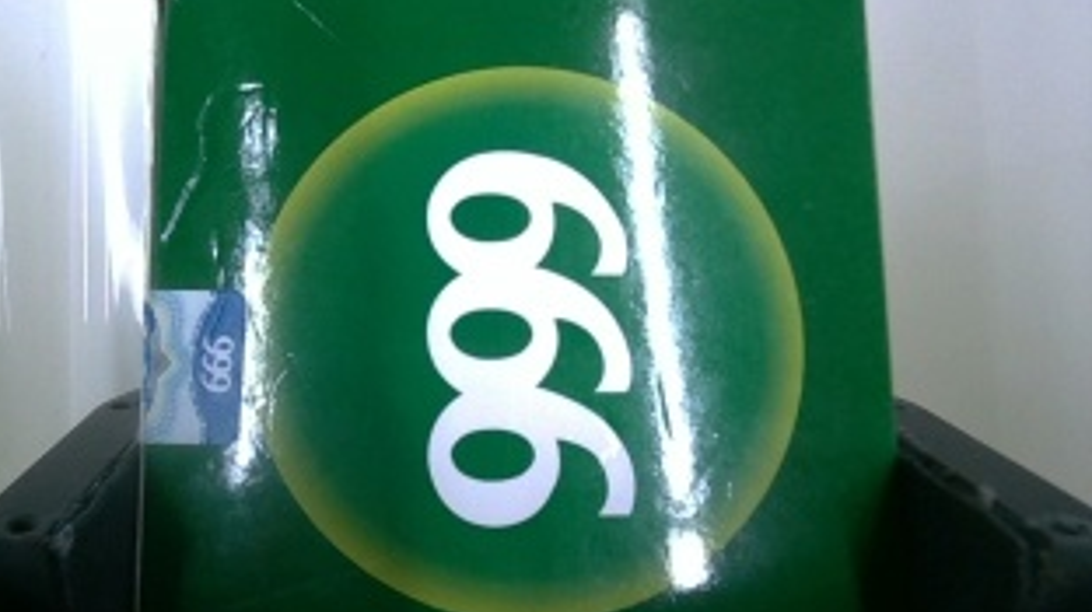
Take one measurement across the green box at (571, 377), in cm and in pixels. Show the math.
Real span ≈ 7.6 cm
Edge pixels: (148, 377), (887, 377)
Span in the image = 887 - 148 = 739 px
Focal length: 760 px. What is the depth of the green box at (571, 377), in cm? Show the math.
Depth = focal length × real span / span in the image = 760 × 7.6 / 739 = 7.8 cm
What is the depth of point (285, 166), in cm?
7.8
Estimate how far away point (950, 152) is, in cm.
23.0
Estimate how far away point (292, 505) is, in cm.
7.7
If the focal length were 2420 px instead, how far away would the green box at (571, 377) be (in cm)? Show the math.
Depth = focal length × real span / span in the image = 2420 × 7.6 / 739 = 24.9 cm
